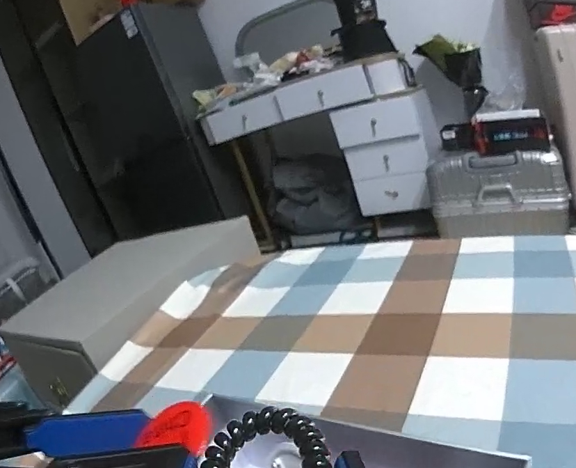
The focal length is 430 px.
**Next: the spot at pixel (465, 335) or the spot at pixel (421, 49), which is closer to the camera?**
spot at pixel (465, 335)

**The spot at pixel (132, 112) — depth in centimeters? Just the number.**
209

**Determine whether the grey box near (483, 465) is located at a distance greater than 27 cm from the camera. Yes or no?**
No

